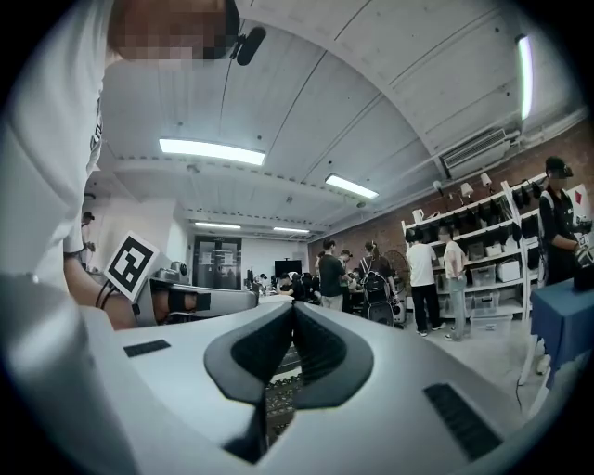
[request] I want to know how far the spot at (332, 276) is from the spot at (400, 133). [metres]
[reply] Approx. 2.35m
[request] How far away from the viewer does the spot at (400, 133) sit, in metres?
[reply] Approx. 1.45m
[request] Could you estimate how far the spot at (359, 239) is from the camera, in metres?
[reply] Approx. 4.12m
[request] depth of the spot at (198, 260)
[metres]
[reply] Approx. 4.33m
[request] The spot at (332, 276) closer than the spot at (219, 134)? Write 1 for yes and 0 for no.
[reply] 0
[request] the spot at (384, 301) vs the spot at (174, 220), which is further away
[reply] The spot at (174, 220)
